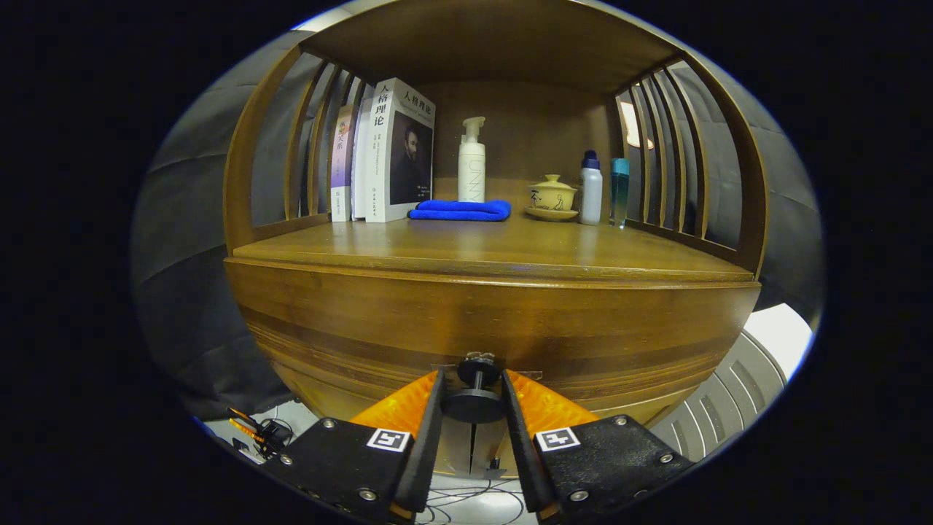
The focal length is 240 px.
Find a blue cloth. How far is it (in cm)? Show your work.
Location: (439, 210)
Edge pixels: (411, 210), (510, 211)
Size in pixels = √((510 - 411)² + (211 - 210)²) = 99 px
Actual size ≈ 14.2 cm
Depth = focal length × actual size / size in pixels = 240 × 14.2 / 99 = 34.4 cm
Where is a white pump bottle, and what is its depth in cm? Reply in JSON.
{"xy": [471, 161], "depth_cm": 34.1}
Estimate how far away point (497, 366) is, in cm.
13.2
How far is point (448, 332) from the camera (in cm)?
13.0
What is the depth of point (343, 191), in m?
0.313
